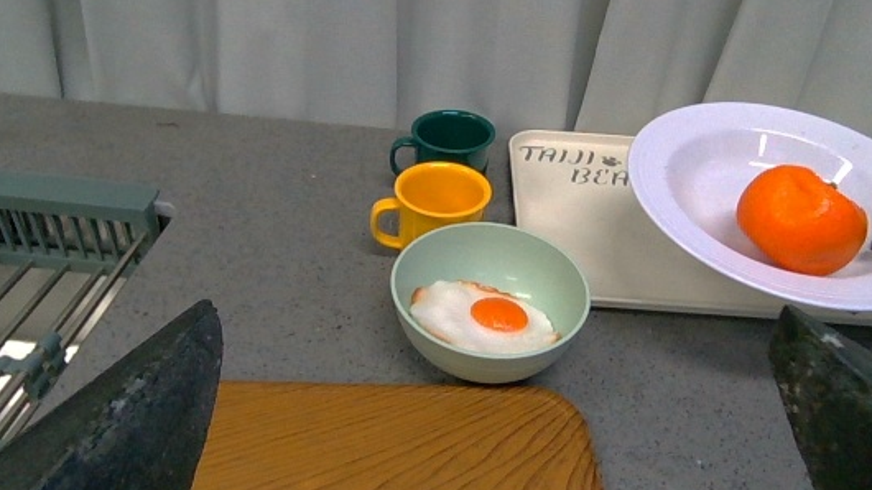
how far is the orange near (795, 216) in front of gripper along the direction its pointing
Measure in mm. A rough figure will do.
300 mm
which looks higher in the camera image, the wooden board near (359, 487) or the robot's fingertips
the robot's fingertips
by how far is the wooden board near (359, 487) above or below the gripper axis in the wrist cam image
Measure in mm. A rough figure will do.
245 mm down
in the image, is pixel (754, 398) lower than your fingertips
yes
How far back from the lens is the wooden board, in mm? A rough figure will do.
357 mm
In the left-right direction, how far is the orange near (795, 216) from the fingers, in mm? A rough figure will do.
238 mm right
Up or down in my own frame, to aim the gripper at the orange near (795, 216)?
down
